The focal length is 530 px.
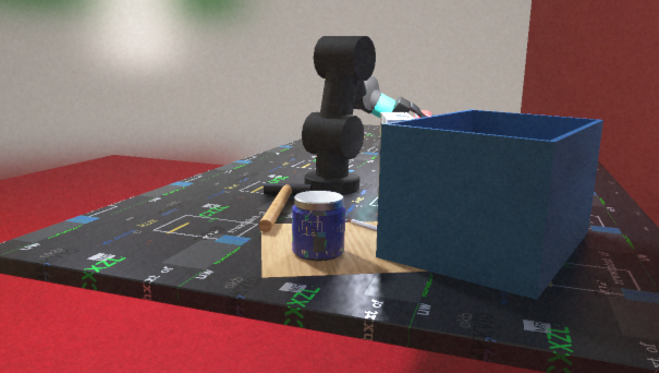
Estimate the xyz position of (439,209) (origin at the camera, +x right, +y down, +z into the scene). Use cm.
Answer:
(16.5, 3.5, 78.8)

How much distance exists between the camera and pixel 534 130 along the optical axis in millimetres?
1043

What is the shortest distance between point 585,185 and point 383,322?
1.612 feet

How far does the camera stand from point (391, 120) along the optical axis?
3.500 feet

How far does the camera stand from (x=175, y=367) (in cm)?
218.3

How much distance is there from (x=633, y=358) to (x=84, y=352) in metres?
2.240

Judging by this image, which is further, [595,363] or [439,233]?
[439,233]

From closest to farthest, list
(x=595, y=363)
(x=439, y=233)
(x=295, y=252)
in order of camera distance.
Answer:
1. (x=595, y=363)
2. (x=439, y=233)
3. (x=295, y=252)

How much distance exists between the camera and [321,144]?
126.3 centimetres

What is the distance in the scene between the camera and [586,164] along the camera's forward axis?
892mm

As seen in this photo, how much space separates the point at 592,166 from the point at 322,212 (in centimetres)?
50.4

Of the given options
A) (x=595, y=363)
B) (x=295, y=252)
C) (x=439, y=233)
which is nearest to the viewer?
(x=595, y=363)

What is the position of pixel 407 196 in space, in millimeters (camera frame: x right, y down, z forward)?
(122, 16, 815)

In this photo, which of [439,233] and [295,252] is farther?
[295,252]

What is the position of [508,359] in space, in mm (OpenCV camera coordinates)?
(209, 202, 615)

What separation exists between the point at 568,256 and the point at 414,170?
1.037 ft

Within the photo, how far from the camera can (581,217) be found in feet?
3.043

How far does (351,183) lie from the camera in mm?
1275

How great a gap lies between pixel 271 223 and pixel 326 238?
0.176 m

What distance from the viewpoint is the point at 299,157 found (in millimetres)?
1738

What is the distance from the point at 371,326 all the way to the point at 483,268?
0.672ft

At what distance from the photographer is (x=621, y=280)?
79.3 centimetres
